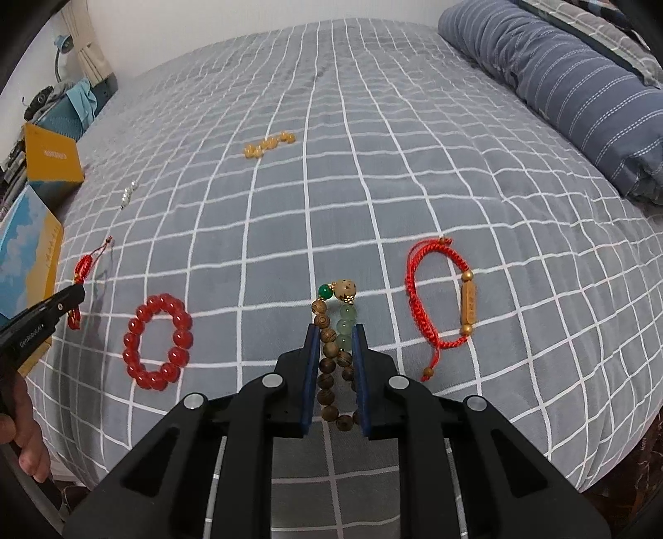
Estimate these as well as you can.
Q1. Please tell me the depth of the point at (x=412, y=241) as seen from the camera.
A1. 18.1 cm

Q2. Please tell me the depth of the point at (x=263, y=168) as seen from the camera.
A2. 23.3 cm

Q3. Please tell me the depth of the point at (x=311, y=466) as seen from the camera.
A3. 10.9 cm

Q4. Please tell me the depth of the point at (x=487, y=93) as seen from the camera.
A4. 37.5 cm

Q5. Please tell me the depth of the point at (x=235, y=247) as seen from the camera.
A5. 18.4 cm

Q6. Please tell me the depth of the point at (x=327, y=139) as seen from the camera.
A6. 25.4 cm

